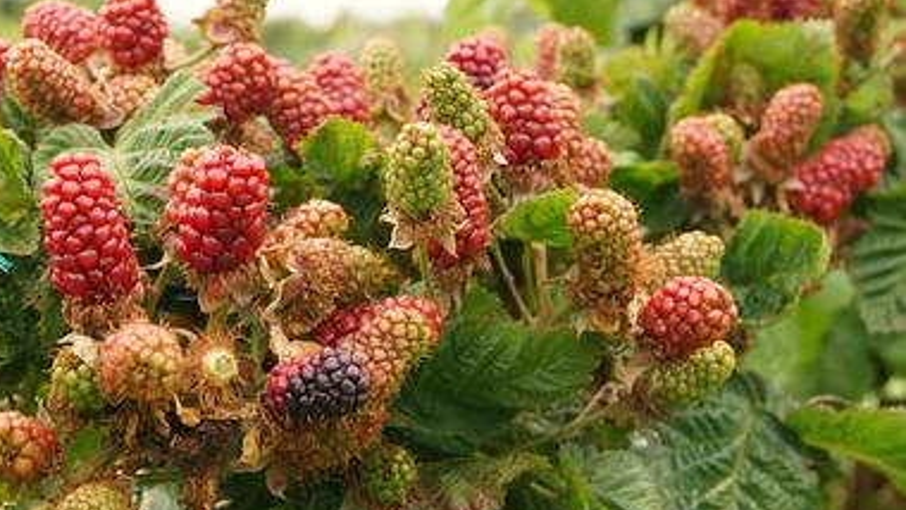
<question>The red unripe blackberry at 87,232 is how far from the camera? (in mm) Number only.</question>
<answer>558</answer>
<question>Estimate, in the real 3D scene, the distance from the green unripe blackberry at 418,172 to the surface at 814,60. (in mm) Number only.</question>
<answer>234</answer>
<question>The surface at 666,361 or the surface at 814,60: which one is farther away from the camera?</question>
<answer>surface at 814,60</answer>
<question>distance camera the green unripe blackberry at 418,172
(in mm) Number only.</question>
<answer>567</answer>
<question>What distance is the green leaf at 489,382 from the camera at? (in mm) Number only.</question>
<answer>615</answer>
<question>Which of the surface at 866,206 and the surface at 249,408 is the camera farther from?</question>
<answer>surface at 866,206</answer>
